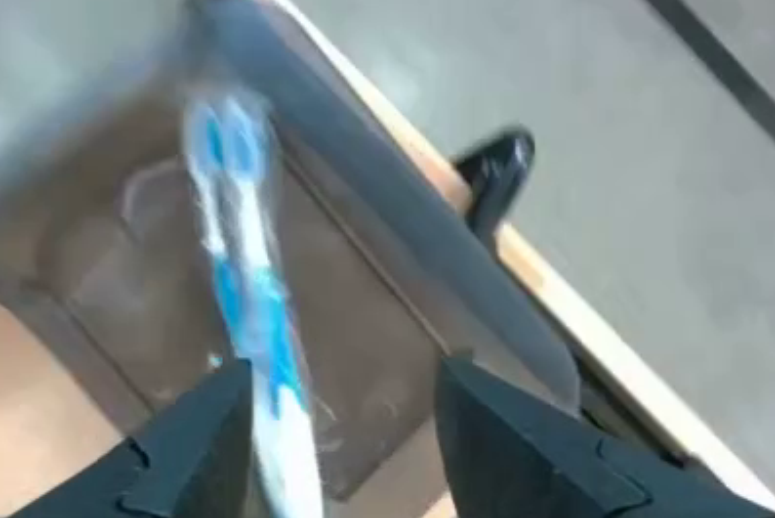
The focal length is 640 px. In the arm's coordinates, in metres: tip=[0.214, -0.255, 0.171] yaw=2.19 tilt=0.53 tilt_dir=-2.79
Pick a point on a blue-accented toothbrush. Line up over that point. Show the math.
Blue-accented toothbrush: pixel (262, 327)
Going straight down, the gripper lands at: (269, 382)
Offset right in the picture ≈ -0.003 m
Offset up in the picture ≈ 0.022 m
Picture right, in the arm's axes = (cos(yaw), sin(yaw)) = (cos(2.19), sin(2.19)) = (-0.580, 0.814)
Picture up, in the arm's axes = (-sin(yaw), cos(yaw)) = (-0.814, -0.580)
Move = offset right * picture right + offset up * picture up = -0.003 * (-0.580, 0.814) + 0.022 * (-0.814, -0.580) = (-0.016, -0.015) m
Goal = tip + move = (0.214, -0.255) + (-0.016, -0.015) = (0.198, -0.270) m
Distance to move = sqrt((-0.016)^2 + (-0.015)^2) = 0.022 m
Lined up to begin with (within 0.02 m)? 0.022 >= 0.02, so no
